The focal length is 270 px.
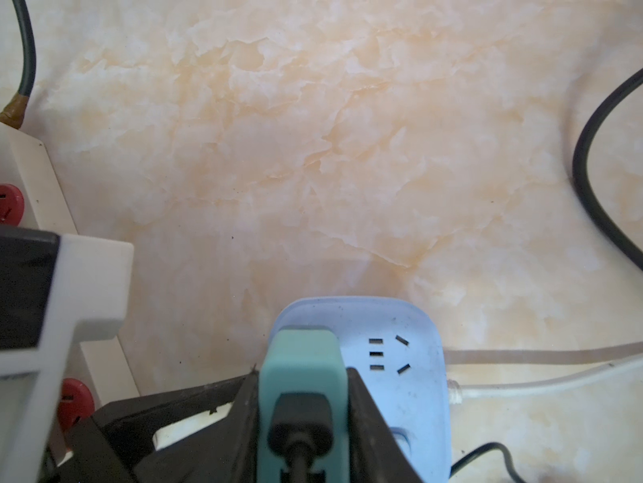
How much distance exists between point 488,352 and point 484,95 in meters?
0.171

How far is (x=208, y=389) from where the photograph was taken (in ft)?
0.467

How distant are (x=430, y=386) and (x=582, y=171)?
16.9 cm

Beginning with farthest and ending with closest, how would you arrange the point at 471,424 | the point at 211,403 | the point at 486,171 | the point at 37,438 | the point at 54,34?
the point at 54,34 > the point at 486,171 > the point at 471,424 > the point at 211,403 > the point at 37,438

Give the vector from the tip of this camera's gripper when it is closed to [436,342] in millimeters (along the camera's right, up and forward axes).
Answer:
(69, -4, 59)

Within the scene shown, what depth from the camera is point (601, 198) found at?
197 millimetres

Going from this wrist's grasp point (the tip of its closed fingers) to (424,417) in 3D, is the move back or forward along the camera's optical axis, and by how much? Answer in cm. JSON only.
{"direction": "forward", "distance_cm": 5.3}

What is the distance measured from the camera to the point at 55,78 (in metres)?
0.217

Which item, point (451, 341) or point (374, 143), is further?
point (374, 143)

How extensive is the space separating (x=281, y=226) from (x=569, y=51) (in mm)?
252

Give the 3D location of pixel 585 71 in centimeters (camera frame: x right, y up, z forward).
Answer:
(19.6, 11.8, 21.2)

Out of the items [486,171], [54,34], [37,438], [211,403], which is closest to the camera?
[37,438]

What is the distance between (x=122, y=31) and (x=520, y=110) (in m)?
0.335

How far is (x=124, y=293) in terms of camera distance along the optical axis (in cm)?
8.5

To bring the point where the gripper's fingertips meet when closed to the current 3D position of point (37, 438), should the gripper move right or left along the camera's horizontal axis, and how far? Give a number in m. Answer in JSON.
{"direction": "left", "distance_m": 0.069}

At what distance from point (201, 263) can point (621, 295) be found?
0.279m

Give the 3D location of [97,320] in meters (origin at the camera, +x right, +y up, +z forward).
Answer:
(-0.068, -0.022, 0.079)

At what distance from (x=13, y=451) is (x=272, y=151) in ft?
0.607

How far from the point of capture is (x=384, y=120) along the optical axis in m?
0.208

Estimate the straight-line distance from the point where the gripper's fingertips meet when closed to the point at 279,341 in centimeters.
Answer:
1.7

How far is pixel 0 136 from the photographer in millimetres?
179

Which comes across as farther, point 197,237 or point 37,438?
point 197,237

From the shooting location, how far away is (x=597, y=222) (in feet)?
0.626

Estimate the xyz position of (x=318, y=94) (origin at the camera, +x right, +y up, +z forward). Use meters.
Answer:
(-0.004, 0.108, 0.212)

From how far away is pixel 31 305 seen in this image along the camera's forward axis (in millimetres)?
67

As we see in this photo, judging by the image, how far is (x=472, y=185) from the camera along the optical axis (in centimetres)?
19.9

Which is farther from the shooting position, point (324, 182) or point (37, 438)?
point (324, 182)
